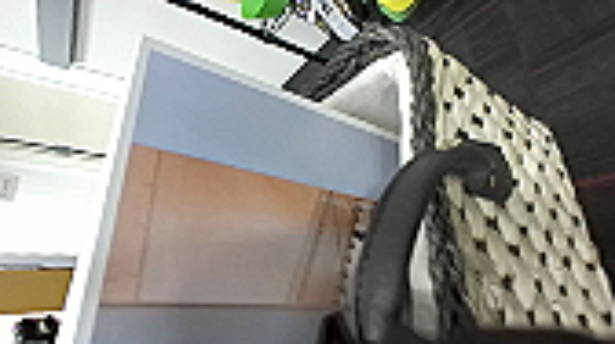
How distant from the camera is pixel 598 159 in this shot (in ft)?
2.295

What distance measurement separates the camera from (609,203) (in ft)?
2.208

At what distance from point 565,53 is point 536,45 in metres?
0.075

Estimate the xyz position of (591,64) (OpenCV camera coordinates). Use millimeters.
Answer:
(676, -257, 733)

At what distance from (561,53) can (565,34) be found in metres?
0.045

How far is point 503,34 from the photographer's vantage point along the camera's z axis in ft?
2.984

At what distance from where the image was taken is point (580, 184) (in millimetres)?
719

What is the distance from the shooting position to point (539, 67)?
0.820 m

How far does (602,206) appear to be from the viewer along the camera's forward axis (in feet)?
2.234

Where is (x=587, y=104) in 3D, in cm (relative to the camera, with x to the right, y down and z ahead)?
(66.4, -16.3, 72.9)

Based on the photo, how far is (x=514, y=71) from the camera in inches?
34.30

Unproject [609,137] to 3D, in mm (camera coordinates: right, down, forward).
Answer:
(678, -82, 691)

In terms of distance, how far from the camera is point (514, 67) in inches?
34.34

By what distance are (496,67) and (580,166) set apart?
1.162 ft

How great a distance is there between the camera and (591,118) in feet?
2.366
